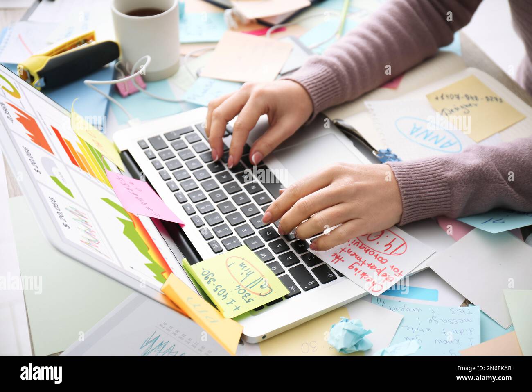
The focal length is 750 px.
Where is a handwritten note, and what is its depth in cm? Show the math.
Position in the image: (377, 258)
Edge pixels: (314, 253), (433, 251)
Size in the image = √((433 − 314)² + (253 − 251)²) = 119 px
Real size ≈ 9.9 cm
Distance = focal length × real size ÷ size in the image = 750 × 9.9 ÷ 119 = 62.4 cm
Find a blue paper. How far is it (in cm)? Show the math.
Position in the image: (435, 326)
Edge pixels: (371, 301), (480, 335)
Size in the image = √((480 − 371)² + (335 − 301)²) = 114 px
Real size ≈ 8.9 cm
Distance = focal length × real size ÷ size in the image = 750 × 8.9 ÷ 114 = 58.6 cm
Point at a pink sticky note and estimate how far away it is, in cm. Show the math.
Position in the image: (140, 198)
Edge pixels: (105, 171), (183, 225)
Size in the image = √((183 − 105)² + (225 − 171)²) = 95 px
Real size ≈ 8.0 cm
Distance = focal length × real size ÷ size in the image = 750 × 8.0 ÷ 95 = 63.2 cm
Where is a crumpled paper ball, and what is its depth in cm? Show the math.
Position in the image: (349, 336)
Edge pixels: (329, 332), (372, 343)
Size in the image = √((372 − 329)² + (343 − 332)²) = 44 px
Real size ≈ 3.4 cm
Distance = focal length × real size ÷ size in the image = 750 × 3.4 ÷ 44 = 58.0 cm
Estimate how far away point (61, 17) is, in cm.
88.3
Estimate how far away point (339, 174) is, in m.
0.652
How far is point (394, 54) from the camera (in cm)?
79.4
